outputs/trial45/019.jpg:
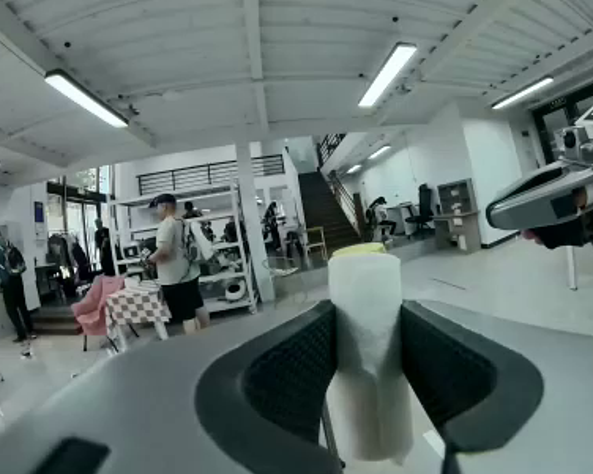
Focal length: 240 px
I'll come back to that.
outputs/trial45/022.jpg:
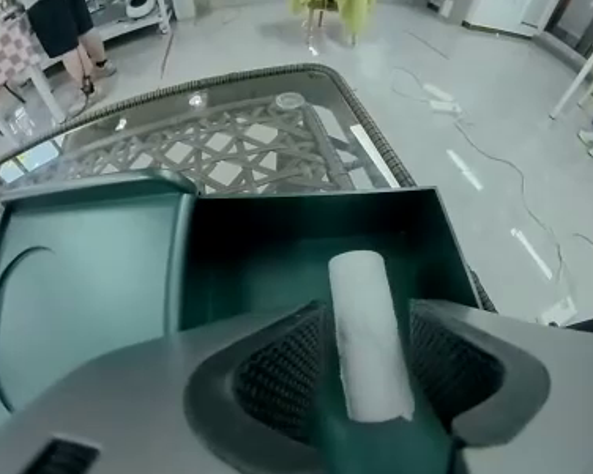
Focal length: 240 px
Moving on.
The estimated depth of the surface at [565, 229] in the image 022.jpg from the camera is 72 centimeters.
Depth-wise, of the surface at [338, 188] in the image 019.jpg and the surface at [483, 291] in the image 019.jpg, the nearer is the surface at [483, 291] in the image 019.jpg.
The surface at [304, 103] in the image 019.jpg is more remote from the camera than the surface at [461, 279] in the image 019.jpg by 66 centimeters.
